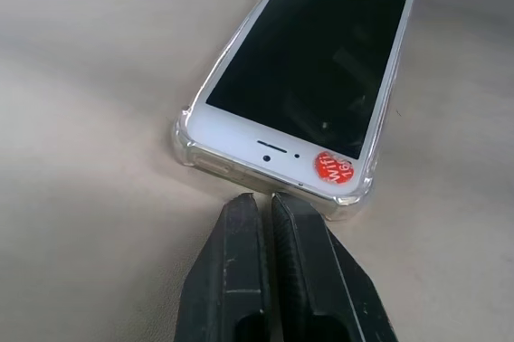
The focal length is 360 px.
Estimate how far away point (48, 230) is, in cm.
9.6
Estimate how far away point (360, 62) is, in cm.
12.3
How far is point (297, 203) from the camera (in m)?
0.09
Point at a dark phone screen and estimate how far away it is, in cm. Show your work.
Position in the image: (313, 62)
Edge pixels: (249, 30), (381, 78)
Size in the image = sqrt((381 - 249)**2 + (78 - 30)**2) = 140 px
True size ~ 4.9 cm
Depth = focal length * true size / size in the image = 360 * 4.9 / 140 = 12.6 cm
